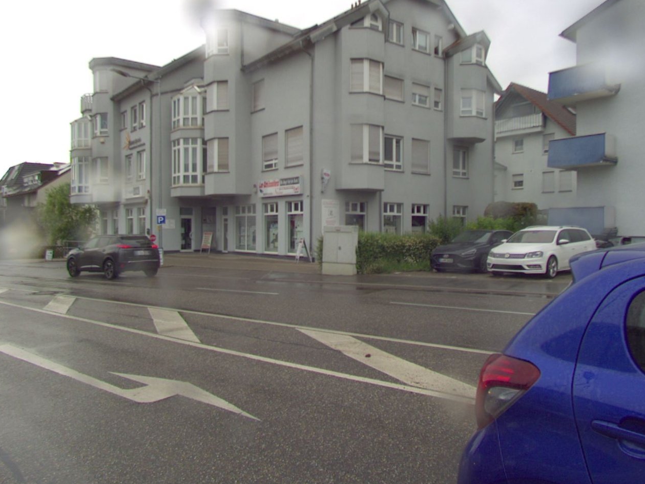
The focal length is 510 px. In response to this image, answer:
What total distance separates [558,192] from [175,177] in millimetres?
27101

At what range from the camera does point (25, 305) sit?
434 inches

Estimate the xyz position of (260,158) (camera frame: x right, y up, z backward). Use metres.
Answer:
(-3.10, 4.02, -25.24)

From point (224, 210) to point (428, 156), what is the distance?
1162 cm

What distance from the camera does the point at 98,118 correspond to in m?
32.3

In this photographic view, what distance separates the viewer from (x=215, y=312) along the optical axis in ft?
31.8

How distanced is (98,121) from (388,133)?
19.3m

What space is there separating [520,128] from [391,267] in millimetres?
26876

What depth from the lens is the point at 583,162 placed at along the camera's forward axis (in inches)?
770

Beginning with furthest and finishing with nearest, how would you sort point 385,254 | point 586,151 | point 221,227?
point 221,227 > point 586,151 > point 385,254

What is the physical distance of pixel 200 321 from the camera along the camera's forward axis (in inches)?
1158

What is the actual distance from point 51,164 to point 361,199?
6819cm

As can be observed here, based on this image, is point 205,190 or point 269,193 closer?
point 269,193

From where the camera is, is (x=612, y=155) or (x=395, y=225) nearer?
(x=612, y=155)

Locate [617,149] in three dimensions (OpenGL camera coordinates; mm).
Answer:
(11232, 3436, -19766)

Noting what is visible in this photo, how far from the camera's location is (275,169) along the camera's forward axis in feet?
80.3

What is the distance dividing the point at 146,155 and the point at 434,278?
20.1 m

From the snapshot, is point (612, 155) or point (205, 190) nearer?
point (612, 155)

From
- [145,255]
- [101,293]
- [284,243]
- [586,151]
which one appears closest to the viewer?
[101,293]

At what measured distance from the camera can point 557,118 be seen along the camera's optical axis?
37.5 m

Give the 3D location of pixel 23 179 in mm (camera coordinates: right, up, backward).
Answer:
(-37707, 7636, -63226)

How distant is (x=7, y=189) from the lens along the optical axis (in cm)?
6985

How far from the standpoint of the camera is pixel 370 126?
22.3 meters
